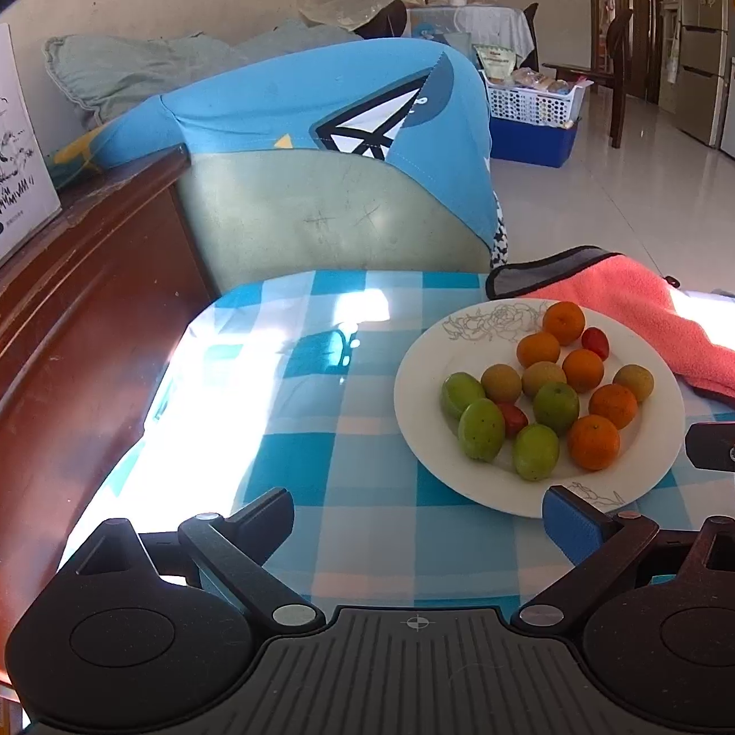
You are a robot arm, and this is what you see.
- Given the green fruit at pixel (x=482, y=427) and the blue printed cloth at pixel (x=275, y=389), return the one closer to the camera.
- The nearer one is the green fruit.
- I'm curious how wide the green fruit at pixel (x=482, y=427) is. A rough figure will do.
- Best guess: 27 mm.
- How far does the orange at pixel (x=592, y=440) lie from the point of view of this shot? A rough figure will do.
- I'd estimate 229 mm.
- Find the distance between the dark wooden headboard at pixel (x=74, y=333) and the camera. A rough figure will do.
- Maybe 227 mm.
